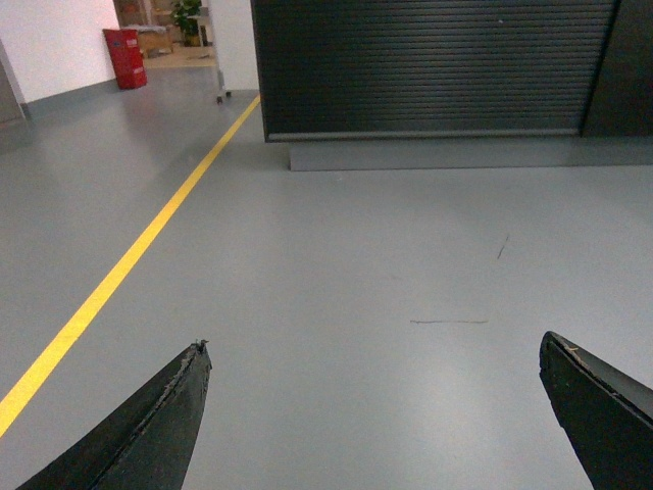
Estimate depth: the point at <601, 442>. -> 3.1 inches
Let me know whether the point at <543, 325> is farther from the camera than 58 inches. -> no
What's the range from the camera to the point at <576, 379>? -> 3.3 inches
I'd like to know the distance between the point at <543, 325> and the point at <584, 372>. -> 39.5 inches
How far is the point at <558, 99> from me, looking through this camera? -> 66.0 inches
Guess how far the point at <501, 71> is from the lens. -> 63.9 inches
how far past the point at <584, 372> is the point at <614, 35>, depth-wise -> 57.6 inches
